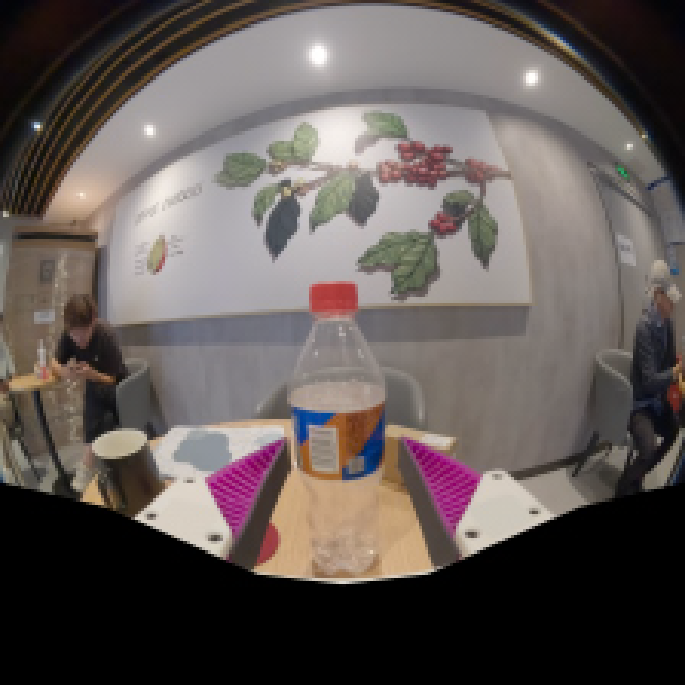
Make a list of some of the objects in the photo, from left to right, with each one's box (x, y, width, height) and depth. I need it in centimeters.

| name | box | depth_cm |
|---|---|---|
| small round table | [83, 419, 351, 162] | 20.1 |
| gray chair | [116, 358, 34, 73] | 127.3 |
| white paper sheet | [153, 425, 131, 55] | 39.5 |
| coffee plant wall picture | [214, 110, 297, 187] | 120.5 |
| gray chair | [254, 367, 174, 64] | 94.2 |
| red round coaster | [257, 523, 21, 43] | 21.0 |
| plastic bottle | [287, 284, 98, 291] | 14.7 |

